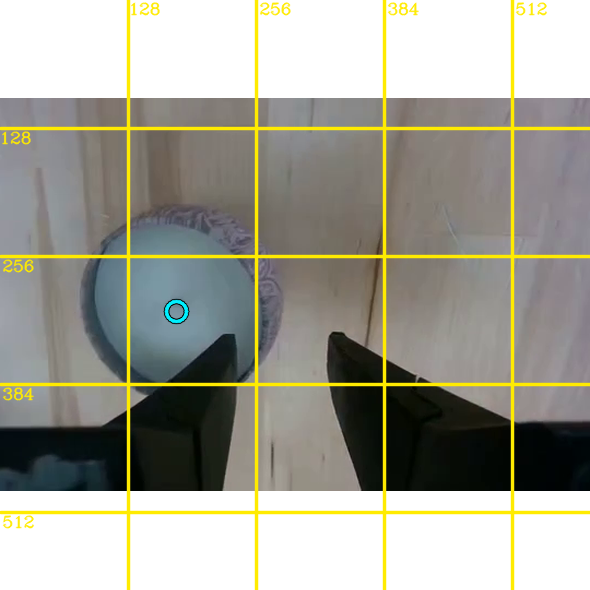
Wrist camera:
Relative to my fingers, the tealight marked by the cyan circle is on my left.
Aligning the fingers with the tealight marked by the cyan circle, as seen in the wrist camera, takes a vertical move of 6 mm up.
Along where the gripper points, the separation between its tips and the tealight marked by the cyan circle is 20 mm.
